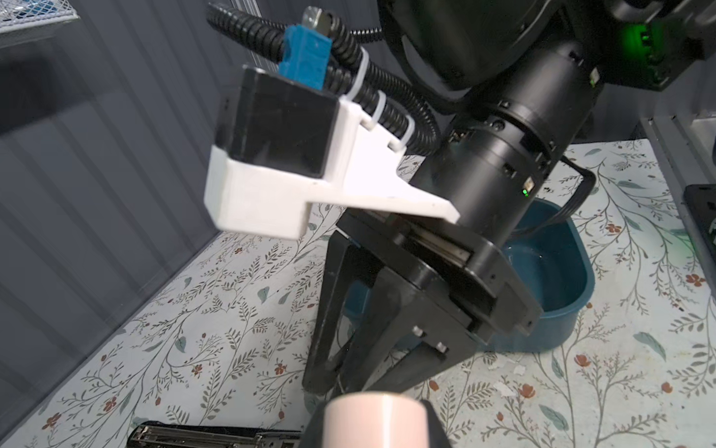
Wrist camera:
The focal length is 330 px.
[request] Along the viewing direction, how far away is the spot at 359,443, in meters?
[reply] I'd estimate 0.060 m.
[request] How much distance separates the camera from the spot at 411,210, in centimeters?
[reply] Estimated at 12.7 cm.
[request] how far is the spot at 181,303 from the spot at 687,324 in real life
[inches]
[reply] roughly 24.1 in
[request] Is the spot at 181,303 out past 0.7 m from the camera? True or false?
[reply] False
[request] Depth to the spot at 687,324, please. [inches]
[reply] Roughly 11.0 in.
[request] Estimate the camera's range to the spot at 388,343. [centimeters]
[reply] 13.7 cm or so.
